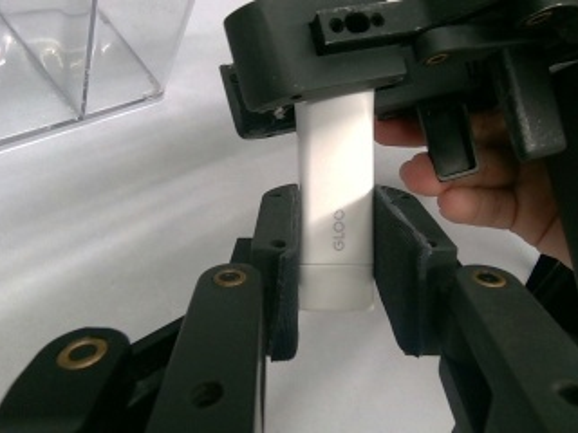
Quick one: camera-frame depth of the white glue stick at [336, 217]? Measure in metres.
0.099 m
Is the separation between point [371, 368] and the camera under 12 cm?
Nope
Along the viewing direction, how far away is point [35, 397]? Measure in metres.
0.051 m
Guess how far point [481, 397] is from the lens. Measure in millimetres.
63 mm
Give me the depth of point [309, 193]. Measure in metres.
0.099 m
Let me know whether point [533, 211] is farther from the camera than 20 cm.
Nope
